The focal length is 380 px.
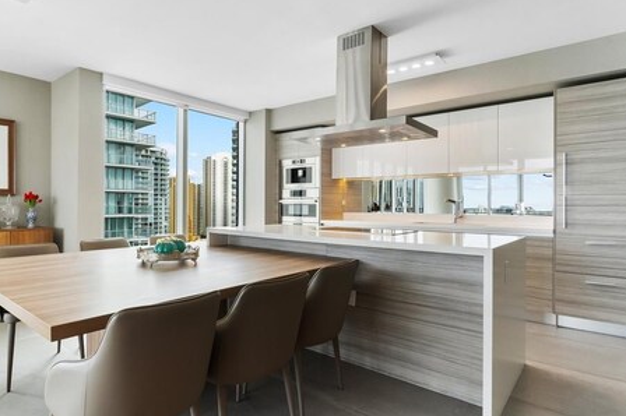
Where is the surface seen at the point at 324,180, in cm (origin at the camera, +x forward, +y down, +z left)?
(557, -40, -13)

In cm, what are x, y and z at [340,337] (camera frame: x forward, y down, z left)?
(278, 95, -18)

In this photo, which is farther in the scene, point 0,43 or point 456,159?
point 456,159

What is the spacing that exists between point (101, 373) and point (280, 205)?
194 inches

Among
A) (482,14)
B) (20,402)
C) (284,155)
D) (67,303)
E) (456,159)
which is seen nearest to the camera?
(67,303)

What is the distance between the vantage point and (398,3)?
111 inches

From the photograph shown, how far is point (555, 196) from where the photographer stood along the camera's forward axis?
3868mm

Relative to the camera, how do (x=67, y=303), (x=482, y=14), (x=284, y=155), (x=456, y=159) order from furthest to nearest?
(x=284, y=155)
(x=456, y=159)
(x=482, y=14)
(x=67, y=303)

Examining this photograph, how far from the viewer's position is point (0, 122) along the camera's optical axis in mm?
3827

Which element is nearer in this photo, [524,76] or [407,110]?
[524,76]

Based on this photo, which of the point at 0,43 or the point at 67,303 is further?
the point at 0,43

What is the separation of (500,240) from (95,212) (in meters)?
3.92

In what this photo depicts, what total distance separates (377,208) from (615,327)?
285 centimetres

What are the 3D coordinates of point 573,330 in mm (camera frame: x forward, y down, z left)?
(3816, 1139, -2378)

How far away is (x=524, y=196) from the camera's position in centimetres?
442

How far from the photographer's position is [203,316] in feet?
4.16

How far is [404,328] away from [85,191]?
11.6 feet

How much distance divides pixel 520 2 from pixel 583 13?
605 millimetres

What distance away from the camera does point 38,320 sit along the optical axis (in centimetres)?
107

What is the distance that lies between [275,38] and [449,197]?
9.75 ft

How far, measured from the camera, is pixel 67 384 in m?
1.15

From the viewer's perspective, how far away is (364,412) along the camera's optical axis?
2091 millimetres

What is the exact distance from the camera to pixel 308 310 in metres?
1.99
